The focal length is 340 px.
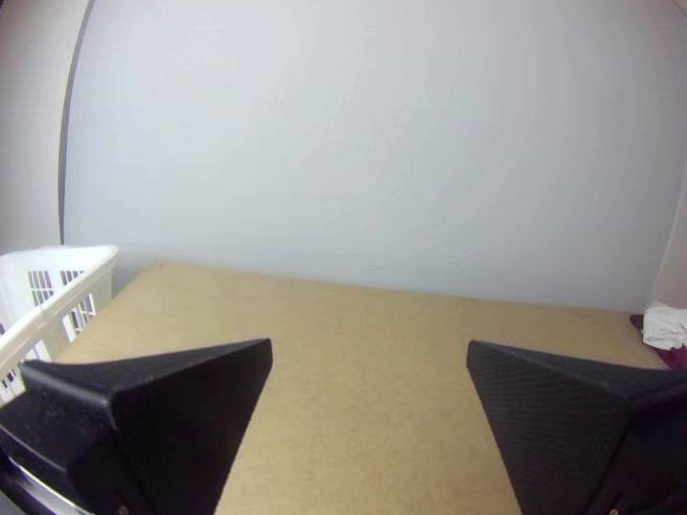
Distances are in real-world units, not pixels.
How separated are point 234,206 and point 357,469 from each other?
0.55m

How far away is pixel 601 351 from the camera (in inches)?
18.60

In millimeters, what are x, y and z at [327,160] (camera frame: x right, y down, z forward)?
(-32, -189, 638)

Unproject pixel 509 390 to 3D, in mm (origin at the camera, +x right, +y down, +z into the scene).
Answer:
(44, 36, 78)

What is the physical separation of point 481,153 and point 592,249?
45.3 centimetres

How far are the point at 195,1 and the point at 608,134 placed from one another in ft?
3.45

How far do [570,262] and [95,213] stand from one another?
121.0cm

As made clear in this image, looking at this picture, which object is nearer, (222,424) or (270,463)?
(222,424)

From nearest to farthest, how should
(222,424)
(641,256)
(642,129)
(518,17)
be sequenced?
(222,424), (518,17), (642,129), (641,256)

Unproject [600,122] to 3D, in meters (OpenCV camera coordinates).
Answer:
(0.655, -0.357, 0.628)

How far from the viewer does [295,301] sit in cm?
50.6

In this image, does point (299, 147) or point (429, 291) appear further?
point (429, 291)

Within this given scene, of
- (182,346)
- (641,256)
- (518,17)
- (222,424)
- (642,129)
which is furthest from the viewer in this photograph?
(641,256)

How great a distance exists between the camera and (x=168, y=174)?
2.043 ft

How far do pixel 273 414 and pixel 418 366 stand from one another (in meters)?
0.19

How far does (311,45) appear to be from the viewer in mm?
563

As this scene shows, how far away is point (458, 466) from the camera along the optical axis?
0.24 m

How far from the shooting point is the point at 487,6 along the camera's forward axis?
534mm

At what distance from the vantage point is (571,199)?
2.278 feet

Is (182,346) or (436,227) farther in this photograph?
(436,227)

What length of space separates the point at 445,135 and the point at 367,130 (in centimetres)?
16.1

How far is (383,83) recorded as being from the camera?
59.4cm

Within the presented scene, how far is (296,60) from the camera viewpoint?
22.52 inches
